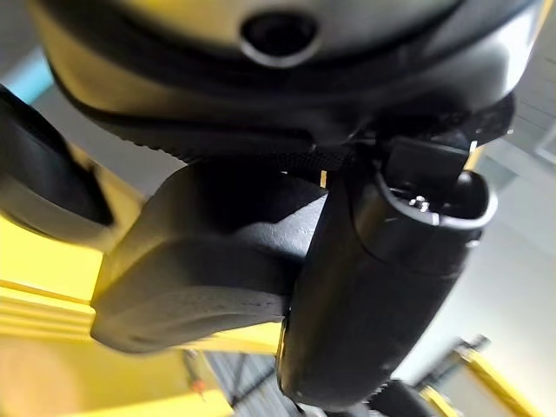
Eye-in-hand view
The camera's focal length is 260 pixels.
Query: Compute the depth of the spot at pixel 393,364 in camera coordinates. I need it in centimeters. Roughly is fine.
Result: 9
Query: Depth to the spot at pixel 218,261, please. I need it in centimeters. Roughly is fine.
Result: 9
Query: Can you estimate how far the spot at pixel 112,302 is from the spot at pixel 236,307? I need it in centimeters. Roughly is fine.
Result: 6
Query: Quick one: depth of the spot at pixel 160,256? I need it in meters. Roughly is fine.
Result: 0.09
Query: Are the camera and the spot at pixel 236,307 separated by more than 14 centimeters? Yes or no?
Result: no
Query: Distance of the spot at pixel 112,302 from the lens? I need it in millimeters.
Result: 114
